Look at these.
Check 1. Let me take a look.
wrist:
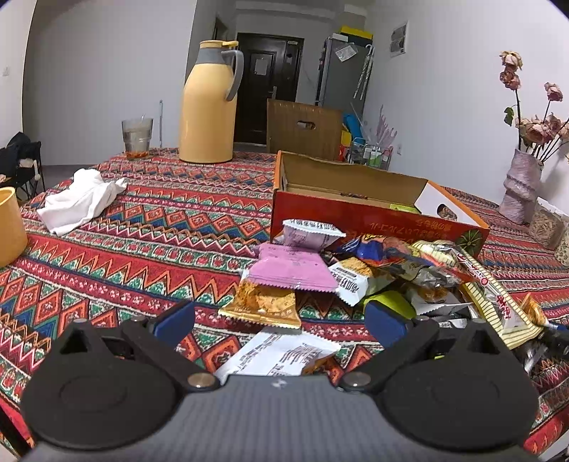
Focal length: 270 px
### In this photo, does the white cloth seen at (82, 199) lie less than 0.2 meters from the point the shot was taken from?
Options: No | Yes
No

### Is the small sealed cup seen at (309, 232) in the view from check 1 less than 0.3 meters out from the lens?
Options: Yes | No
Yes

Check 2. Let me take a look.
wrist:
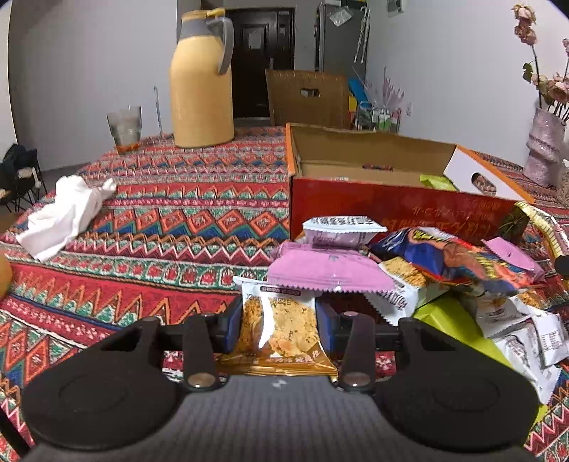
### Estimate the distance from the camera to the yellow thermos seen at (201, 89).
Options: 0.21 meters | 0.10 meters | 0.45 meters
0.45 meters

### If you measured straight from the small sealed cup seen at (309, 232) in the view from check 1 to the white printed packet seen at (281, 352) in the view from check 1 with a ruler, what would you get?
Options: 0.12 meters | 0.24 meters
0.12 meters

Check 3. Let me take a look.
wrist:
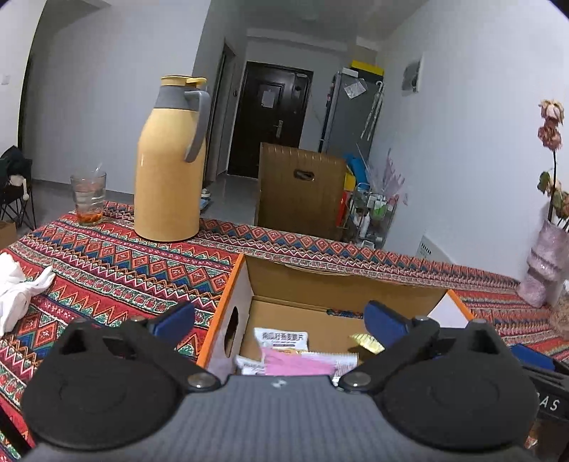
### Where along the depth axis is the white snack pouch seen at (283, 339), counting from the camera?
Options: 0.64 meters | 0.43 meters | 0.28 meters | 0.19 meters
0.28 meters

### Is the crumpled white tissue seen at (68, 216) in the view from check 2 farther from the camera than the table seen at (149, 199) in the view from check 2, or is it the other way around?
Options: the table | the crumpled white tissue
the table

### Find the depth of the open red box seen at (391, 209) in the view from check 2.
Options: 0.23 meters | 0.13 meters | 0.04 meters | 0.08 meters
0.23 meters

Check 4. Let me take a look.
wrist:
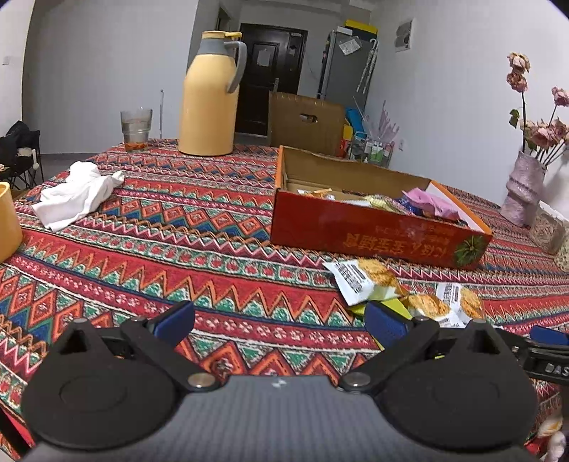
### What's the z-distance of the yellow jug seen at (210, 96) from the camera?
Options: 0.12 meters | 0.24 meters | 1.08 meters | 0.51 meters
0.51 meters

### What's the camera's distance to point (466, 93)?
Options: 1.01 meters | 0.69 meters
1.01 meters

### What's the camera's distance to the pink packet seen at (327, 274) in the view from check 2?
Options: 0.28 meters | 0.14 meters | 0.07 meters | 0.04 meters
0.14 meters

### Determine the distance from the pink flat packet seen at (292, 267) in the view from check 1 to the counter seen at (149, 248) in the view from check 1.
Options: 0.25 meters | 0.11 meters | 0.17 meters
0.17 meters

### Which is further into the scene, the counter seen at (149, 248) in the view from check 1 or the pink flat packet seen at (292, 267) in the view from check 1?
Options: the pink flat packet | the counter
the counter

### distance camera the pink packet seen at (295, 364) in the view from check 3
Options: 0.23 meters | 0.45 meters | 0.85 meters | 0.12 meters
0.23 meters

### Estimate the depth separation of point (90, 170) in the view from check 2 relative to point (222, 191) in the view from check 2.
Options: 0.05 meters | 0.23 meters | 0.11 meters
0.11 meters

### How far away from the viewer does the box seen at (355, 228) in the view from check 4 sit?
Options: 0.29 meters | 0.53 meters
0.29 meters

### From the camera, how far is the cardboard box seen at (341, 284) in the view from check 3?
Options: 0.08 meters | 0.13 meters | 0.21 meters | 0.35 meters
0.35 meters

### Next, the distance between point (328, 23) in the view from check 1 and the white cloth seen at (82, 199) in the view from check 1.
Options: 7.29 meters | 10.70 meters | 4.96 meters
4.96 meters

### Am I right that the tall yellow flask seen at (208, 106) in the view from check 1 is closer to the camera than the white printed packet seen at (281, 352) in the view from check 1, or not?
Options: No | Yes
No

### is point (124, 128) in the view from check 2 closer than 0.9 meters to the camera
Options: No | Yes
Yes

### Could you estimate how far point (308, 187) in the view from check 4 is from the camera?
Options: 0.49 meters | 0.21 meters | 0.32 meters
0.49 meters

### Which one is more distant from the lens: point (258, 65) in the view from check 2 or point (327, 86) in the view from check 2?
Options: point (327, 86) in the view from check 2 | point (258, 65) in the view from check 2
point (258, 65) in the view from check 2

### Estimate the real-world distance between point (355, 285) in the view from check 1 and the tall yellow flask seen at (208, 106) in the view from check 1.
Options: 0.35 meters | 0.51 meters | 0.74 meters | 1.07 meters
0.51 meters

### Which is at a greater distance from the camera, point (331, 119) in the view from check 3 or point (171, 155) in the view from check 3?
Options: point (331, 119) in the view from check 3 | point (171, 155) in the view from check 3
point (331, 119) in the view from check 3

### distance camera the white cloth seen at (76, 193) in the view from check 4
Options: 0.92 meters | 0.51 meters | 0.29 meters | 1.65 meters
0.29 meters

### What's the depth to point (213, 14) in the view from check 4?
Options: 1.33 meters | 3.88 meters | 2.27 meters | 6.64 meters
2.27 meters

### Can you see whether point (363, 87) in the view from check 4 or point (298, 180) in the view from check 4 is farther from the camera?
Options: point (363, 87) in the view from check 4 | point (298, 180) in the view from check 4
point (363, 87) in the view from check 4

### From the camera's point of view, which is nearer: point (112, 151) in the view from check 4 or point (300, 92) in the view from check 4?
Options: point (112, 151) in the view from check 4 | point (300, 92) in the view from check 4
point (112, 151) in the view from check 4

